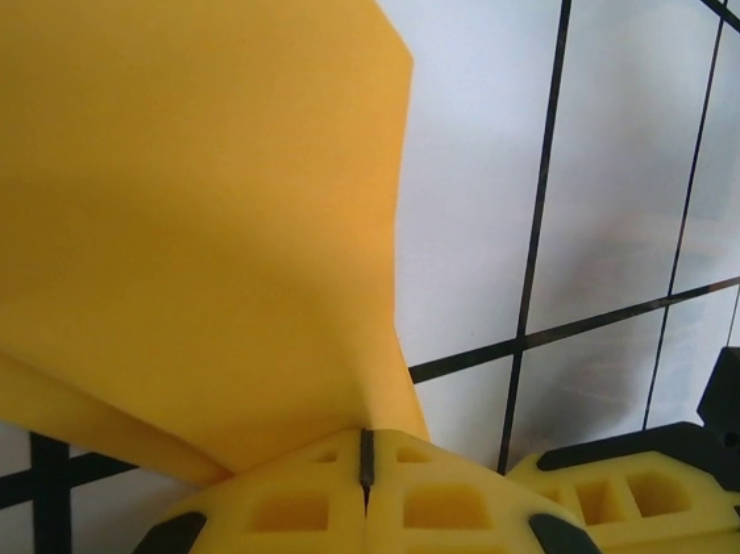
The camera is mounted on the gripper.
camera depth of point 221,499 = 7 cm
spatial distance point 141,284 to point 419,13 = 6 cm
farther object (point 141,284 | point 448,300) = point 448,300
point 706,87 rearward offset from point 419,13 = 9 cm
